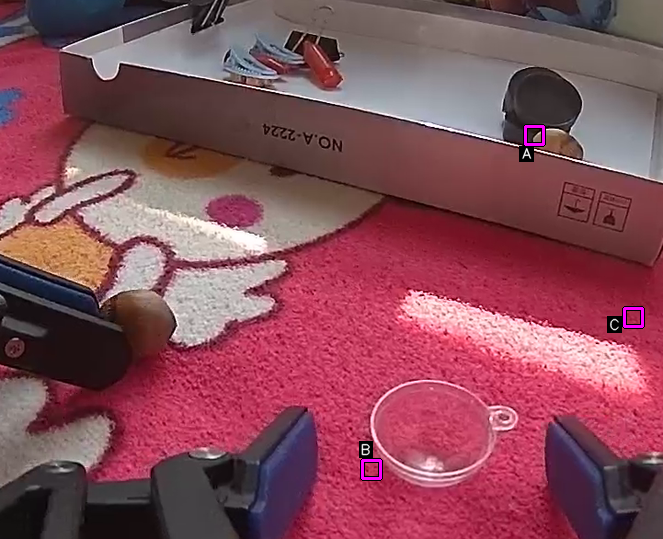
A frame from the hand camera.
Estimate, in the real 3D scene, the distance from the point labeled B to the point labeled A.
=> 20.4 cm
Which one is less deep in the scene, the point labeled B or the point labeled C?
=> The point labeled B
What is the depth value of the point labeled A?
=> 31.3 cm
